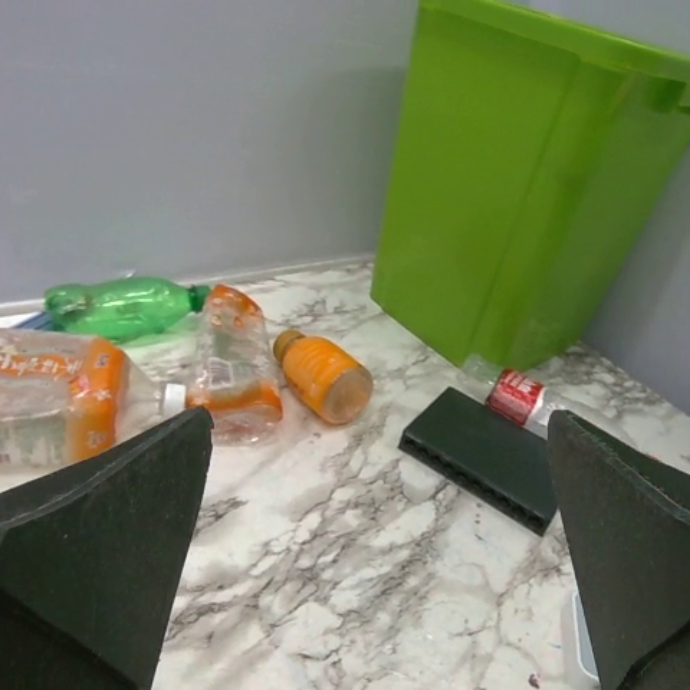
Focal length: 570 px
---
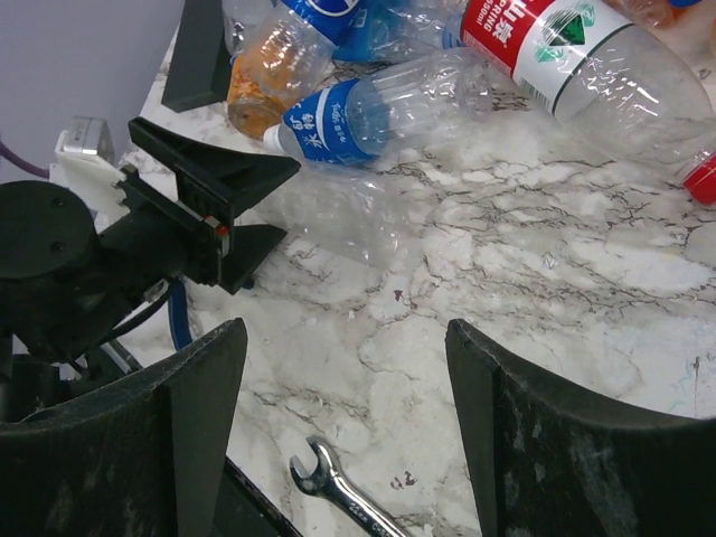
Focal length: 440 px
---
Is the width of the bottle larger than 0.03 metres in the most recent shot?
Yes.
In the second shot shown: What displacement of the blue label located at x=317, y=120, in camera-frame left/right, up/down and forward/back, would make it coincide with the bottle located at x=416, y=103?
0.080 metres to the right, then 0.013 metres up, then 0.002 metres back.
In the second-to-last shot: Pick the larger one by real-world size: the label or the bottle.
The bottle.
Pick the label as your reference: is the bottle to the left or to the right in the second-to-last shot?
Left.
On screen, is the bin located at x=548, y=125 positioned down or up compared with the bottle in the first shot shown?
Up.
